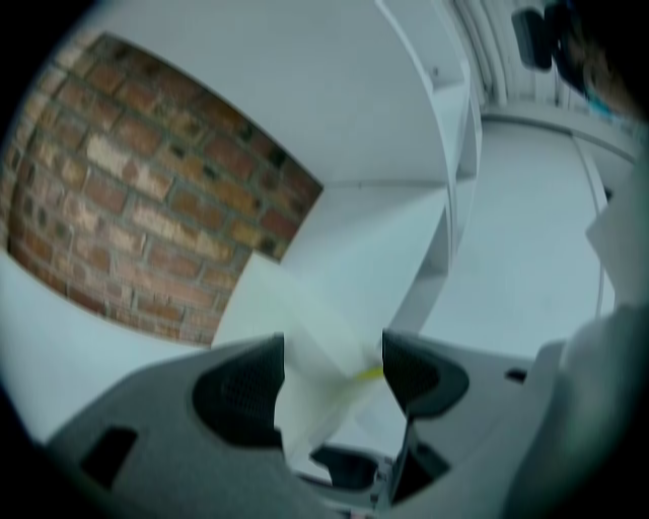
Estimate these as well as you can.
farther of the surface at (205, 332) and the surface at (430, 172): surface at (205, 332)
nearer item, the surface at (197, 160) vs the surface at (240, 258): surface at (197, 160)
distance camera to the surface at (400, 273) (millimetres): 138
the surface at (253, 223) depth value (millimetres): 301
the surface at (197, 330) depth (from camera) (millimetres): 282
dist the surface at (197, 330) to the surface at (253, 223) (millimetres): 289
